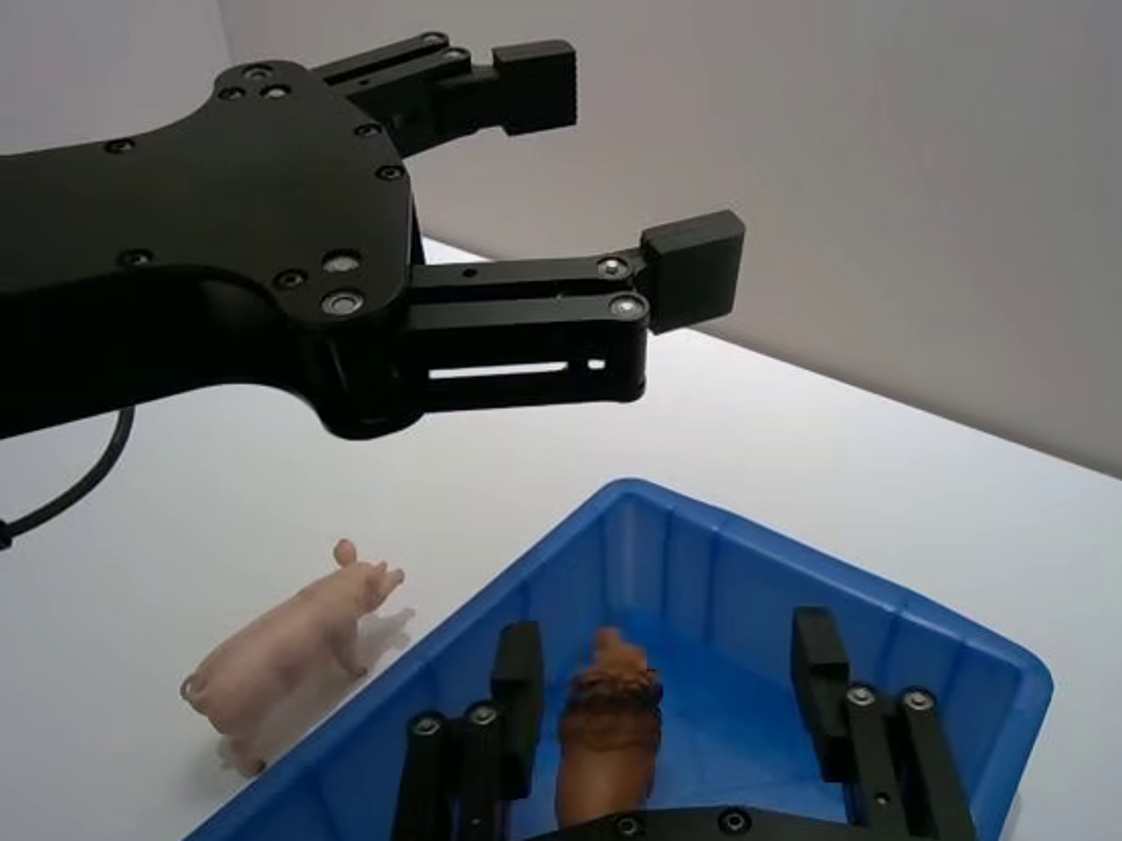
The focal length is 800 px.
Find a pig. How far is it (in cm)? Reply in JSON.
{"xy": [253, 670], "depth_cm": 29.1}
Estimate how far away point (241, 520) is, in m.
0.424
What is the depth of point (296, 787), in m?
0.229
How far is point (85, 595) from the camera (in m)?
0.385
